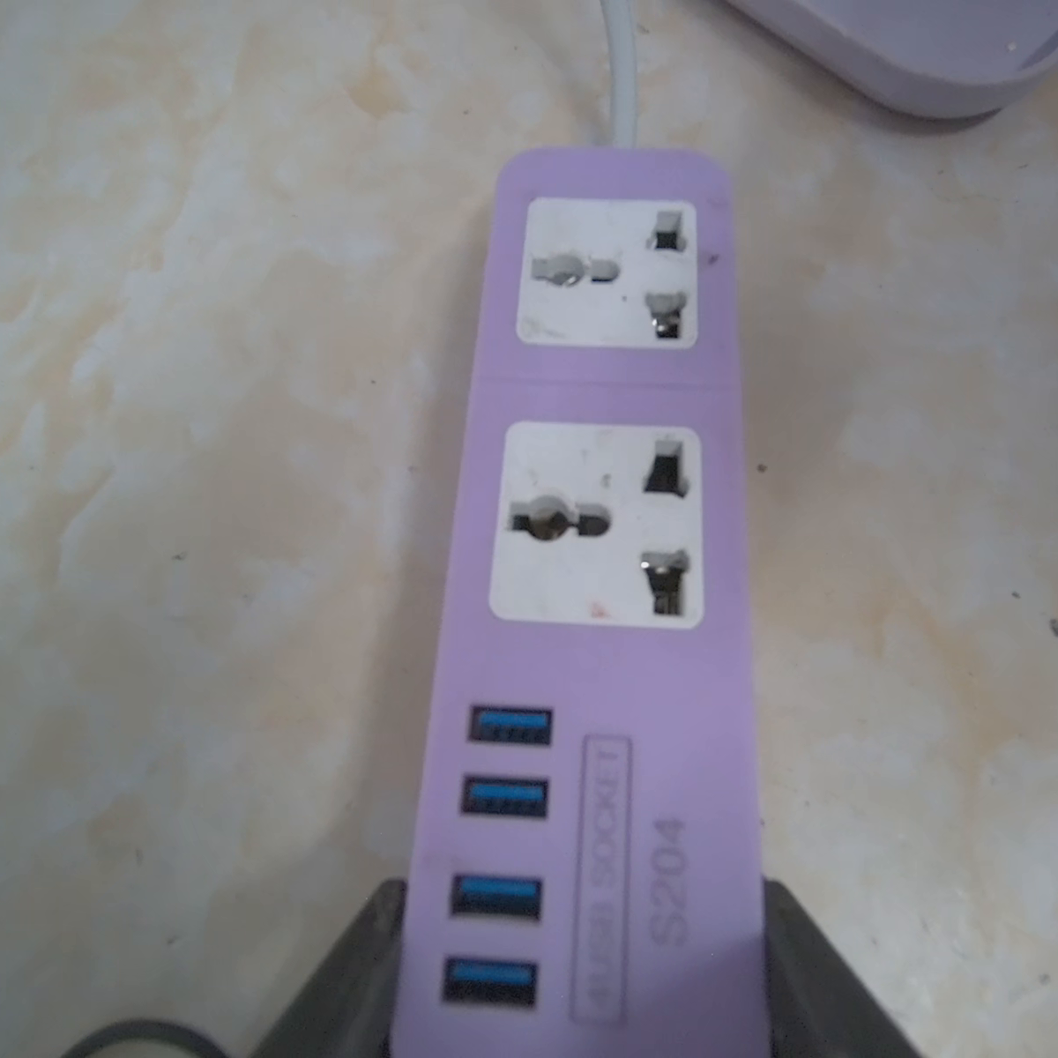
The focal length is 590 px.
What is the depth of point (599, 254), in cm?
10.9
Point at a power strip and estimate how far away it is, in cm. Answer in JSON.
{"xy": [585, 920], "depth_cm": 7.6}
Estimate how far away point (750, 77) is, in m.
0.16
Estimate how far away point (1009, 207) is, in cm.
15.0
